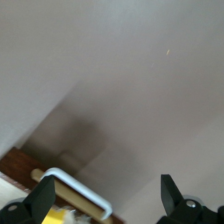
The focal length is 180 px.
In the gripper's forward direction, the gap from the tips to the handle seen at (81, 189) measures 186 mm.
From the end effector fingertips to the yellow block seen at (55, 217) it is 273 mm.
In the eye-in-hand camera, the up/down gap between the gripper's aim and the handle seen at (81, 189) is 116 mm down.
Compared with the fingertips, the handle seen at (81, 189) sits off to the side by 64 mm left.
